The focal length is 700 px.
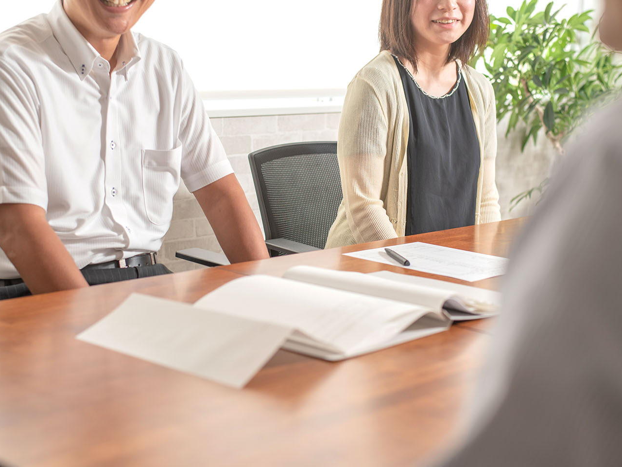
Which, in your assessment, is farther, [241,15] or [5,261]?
[241,15]

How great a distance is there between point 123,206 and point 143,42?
452 mm

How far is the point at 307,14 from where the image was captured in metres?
3.20

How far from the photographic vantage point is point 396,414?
671 millimetres

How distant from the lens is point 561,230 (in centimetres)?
30

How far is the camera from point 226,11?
9.75 ft

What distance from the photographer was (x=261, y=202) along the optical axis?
2097mm

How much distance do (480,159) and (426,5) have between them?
0.49 meters

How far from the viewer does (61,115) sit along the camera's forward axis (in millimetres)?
1643

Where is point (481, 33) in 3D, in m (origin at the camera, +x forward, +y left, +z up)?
(2.20, -0.53, 0.62)

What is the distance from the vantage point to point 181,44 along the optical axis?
288cm

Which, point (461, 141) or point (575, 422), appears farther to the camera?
point (461, 141)

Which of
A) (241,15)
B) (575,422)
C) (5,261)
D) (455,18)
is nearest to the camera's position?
(575,422)

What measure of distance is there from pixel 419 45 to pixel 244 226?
2.61ft

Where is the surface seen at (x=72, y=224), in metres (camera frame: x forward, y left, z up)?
(1.64, 0.56, 0.02)

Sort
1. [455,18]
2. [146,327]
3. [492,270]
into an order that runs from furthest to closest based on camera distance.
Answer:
1. [455,18]
2. [492,270]
3. [146,327]

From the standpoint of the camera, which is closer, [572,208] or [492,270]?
[572,208]

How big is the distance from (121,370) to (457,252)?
858 mm

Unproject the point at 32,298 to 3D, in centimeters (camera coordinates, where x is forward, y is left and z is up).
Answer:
(110, 44, -10)

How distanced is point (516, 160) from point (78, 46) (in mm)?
3059

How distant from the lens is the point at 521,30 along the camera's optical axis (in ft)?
12.5

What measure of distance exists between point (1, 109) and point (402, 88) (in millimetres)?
1084

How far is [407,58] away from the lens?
209cm
